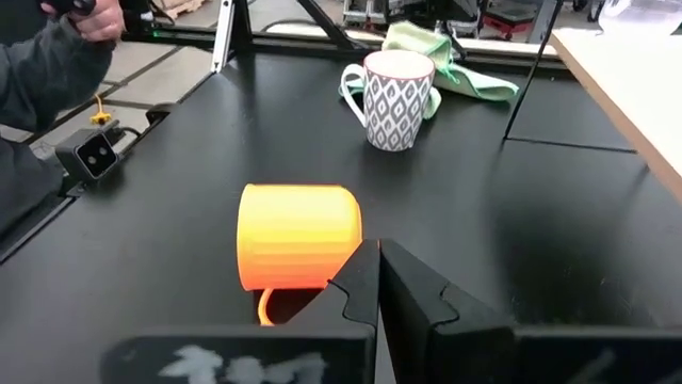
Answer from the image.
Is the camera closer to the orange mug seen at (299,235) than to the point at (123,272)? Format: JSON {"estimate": true}
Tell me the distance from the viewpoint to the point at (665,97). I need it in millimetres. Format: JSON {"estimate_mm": 266}
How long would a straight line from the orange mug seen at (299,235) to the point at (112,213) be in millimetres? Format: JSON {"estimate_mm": 241}
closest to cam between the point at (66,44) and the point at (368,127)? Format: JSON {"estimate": "point at (368,127)"}
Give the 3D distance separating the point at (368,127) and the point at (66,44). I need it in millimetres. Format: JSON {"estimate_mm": 509}
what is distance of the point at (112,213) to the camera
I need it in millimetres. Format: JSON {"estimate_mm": 362}
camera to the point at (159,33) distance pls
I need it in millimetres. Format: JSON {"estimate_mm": 750}
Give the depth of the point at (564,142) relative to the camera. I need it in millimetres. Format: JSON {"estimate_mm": 481}
